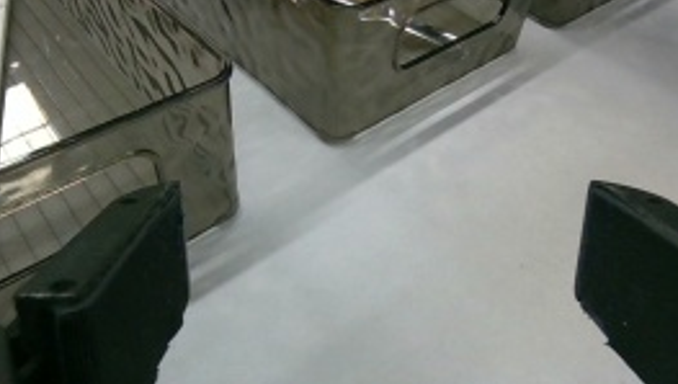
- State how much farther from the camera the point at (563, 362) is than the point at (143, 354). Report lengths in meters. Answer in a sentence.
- The depth gap between the point at (143, 354) and the farther point at (563, 362) is 0.127 m.
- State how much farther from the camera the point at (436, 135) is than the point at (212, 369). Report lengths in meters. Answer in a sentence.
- The depth gap between the point at (212, 369) and the farther point at (436, 135) is 0.087 m.
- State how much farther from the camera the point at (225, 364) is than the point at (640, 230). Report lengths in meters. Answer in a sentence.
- The depth gap between the point at (640, 230) and the farther point at (225, 364) is 0.116 m.
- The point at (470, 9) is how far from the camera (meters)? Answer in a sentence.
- From the look of it, the point at (470, 9) is 0.348 m from the camera.
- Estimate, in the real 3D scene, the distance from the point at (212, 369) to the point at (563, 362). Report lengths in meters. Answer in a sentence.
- The 3D distance between the point at (212, 369) and the point at (563, 362) comes to 0.127 m.
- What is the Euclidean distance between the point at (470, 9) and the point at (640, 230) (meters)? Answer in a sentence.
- The point at (640, 230) lies at a distance from the point at (470, 9) of about 0.294 m.
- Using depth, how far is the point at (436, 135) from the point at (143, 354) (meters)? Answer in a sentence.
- Measured in 3D, the distance from the point at (436, 135) to the point at (143, 354) is 0.225 m.
